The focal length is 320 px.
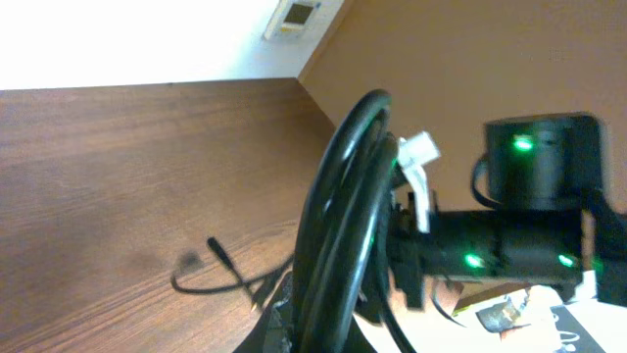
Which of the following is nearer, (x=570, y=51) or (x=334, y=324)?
(x=334, y=324)

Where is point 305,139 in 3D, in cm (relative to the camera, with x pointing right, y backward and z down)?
(-2.4, -86.5, -10.1)

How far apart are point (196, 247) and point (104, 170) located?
196mm

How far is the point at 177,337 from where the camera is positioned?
17.12 inches

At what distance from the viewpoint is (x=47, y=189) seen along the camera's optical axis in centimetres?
45.4

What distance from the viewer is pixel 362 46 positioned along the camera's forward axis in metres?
0.870

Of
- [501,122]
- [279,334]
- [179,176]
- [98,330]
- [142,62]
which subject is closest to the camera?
[279,334]

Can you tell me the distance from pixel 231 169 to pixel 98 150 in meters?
0.235

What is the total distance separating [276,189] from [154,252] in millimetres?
284

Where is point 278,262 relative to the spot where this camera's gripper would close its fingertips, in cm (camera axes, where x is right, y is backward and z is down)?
(-6.5, -49.8, 12.5)

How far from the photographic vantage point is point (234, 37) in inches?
28.56

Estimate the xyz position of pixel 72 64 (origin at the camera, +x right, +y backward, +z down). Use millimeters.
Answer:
(-417, -544, -195)

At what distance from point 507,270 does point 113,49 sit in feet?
2.218

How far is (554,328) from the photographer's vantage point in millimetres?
2179

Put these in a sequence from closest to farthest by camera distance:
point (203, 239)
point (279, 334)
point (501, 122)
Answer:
point (279, 334) < point (501, 122) < point (203, 239)

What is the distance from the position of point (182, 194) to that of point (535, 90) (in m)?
0.723

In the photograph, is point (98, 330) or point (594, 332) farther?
point (594, 332)

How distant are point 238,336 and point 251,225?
198mm

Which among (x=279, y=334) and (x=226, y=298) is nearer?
(x=279, y=334)

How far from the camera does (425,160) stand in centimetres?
23.9

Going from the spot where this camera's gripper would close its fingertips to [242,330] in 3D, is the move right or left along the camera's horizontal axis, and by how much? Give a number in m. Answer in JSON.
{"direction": "left", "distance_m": 0.109}

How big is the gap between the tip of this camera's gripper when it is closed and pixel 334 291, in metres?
0.033

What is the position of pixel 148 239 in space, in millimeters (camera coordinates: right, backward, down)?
(-257, -490, 97)

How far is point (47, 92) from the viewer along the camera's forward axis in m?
0.542

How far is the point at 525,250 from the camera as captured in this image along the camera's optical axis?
0.738 feet

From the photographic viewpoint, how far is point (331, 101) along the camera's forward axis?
0.985 meters

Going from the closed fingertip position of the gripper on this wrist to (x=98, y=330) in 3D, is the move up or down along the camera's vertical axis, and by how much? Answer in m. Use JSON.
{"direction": "down", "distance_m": 0.158}
